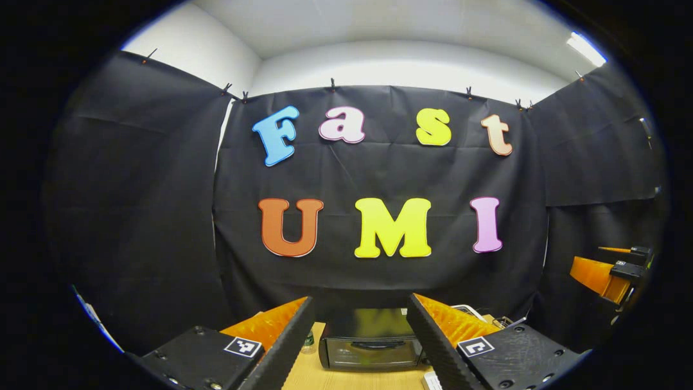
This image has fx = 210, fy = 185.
the black oven seen at x=371, y=345 depth value (centimetres):
35.0
point x=462, y=92 depth value (centimetres):
93.1
point x=445, y=348 depth value (centimetres):
5.8
point x=420, y=270 depth value (centimetres):
74.7
point x=352, y=72 depth value (centimetres):
101.2
point x=495, y=168 depth value (centimetres):
79.1
point x=492, y=251 to the black oven seen at x=371, y=345 straight line (centimetres):
72.4
point x=492, y=251 depth (from camera) (centimetres):
72.2
